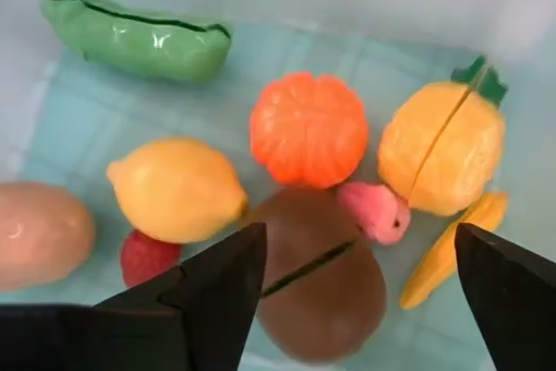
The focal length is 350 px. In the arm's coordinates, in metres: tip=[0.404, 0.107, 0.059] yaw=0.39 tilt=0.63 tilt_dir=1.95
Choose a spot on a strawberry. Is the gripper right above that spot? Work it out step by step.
Strawberry: pixel (149, 255)
Spot straight below the gripper: (360, 245)
Error right in the picture ≈ -0.086 m
Error up in the picture ≈ -0.001 m
Picture right, in the arm's axes = (cos(yaw), sin(yaw)) = (cos(0.39), sin(0.39)) = (0.925, 0.380)
Picture up, in the arm's axes = (-sin(yaw), cos(yaw)) = (-0.380, 0.925)
Move = error right * picture right + error up * picture up = -0.086 * (0.925, 0.380) + (-0.001) * (-0.380, 0.925) = (-0.079, -0.034) m
Target = tip + move = (0.404, 0.107) + (-0.079, -0.034) = (0.325, 0.073) m
Length of the move = sqrt((-0.079)^2 + (-0.034)^2) = 0.086 m
Lined up (within 0.02 m)? 0.086 >= 0.02, so no
